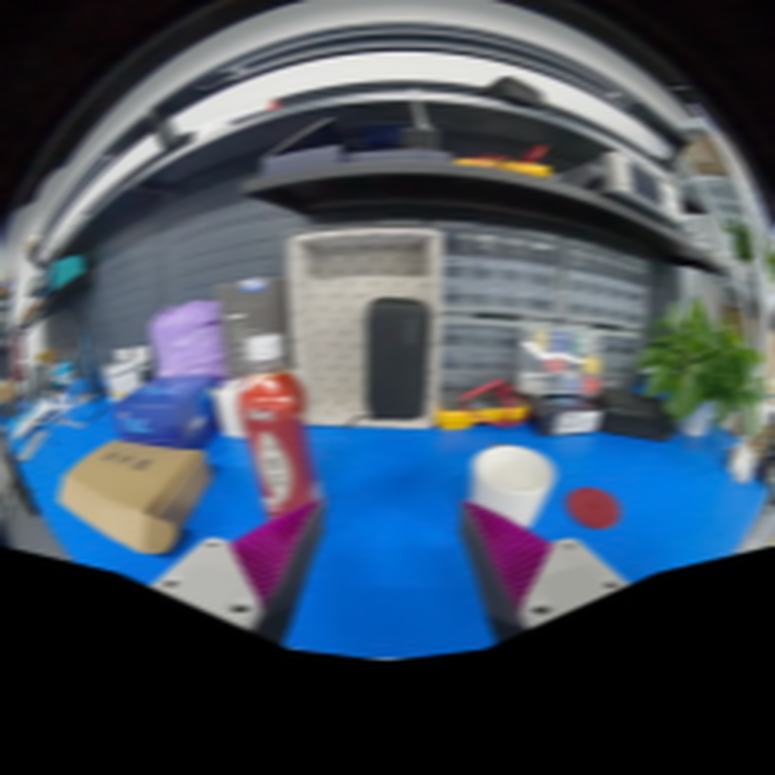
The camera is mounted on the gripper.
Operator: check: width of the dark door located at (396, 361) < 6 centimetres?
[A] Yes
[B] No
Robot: B
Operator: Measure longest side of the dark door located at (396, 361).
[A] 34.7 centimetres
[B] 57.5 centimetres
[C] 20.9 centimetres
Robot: C
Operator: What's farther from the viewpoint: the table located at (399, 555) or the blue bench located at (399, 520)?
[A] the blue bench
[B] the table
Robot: A
